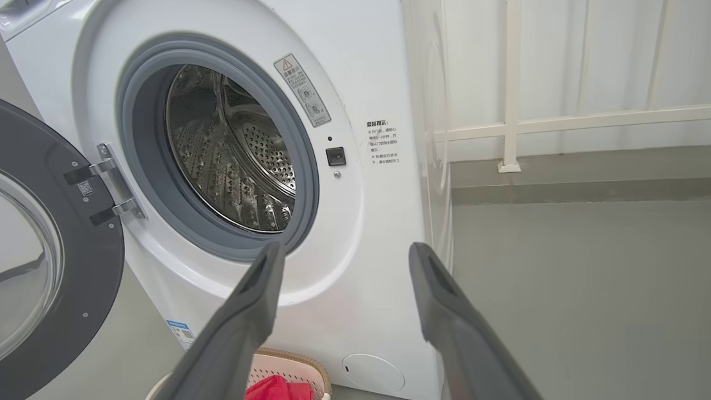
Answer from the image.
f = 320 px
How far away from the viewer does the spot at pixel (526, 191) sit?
41.3 inches.
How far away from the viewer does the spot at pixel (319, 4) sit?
11.4 inches.
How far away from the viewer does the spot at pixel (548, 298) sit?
28.3 inches.
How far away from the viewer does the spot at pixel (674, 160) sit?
39.3 inches.
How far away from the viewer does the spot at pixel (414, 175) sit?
13.3 inches.
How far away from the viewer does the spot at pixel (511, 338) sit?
25.1 inches.
